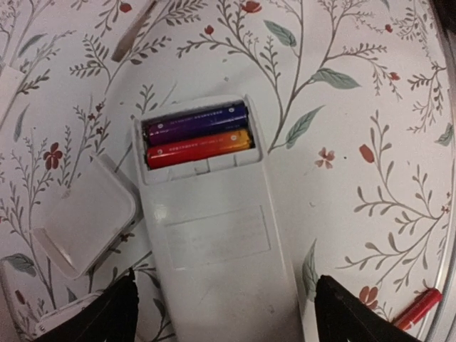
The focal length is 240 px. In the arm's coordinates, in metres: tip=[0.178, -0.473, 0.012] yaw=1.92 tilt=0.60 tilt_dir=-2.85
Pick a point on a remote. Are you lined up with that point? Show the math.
Remote: pixel (214, 243)
Where the gripper would land if it went straight down: (226, 290)
Error right in the image ≈ -0.004 m
Error up in the image ≈ 0.023 m
Image right, in the arm's axes = (cos(yaw), sin(yaw)) = (cos(1.92), sin(1.92)) = (-0.342, 0.940)
Image up, in the arm's axes = (-sin(yaw), cos(yaw)) = (-0.940, -0.342)
Move = error right * image right + error up * image up = -0.004 * (-0.342, 0.940) + 0.023 * (-0.940, -0.342) = (-0.020, -0.012) m
New position = tip + move = (0.178, -0.473) + (-0.020, -0.012) = (0.158, -0.485) m
Length of the move = sqrt((-0.020)^2 + (-0.012)^2) = 0.023 m
Lined up (within 0.02 m)? 0.023 >= 0.02, so no
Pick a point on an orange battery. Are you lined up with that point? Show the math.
Orange battery: pixel (200, 147)
Where the gripper would land if it went straight down: (226, 290)
Error right in the image ≈ -0.010 m
Error up in the image ≈ 0.060 m
Image right, in the arm's axes = (cos(yaw), sin(yaw)) = (cos(1.92), sin(1.92)) = (-0.342, 0.940)
Image up, in the arm's axes = (-sin(yaw), cos(yaw)) = (-0.940, -0.342)
Move = error right * image right + error up * image up = -0.010 * (-0.342, 0.940) + 0.060 * (-0.940, -0.342) = (-0.053, -0.030) m
New position = tip + move = (0.178, -0.473) + (-0.053, -0.030) = (0.125, -0.503) m
Length of the move = sqrt((-0.053)^2 + (-0.030)^2) = 0.061 m
Lined up (within 0.02 m)? 0.061 >= 0.02, so no
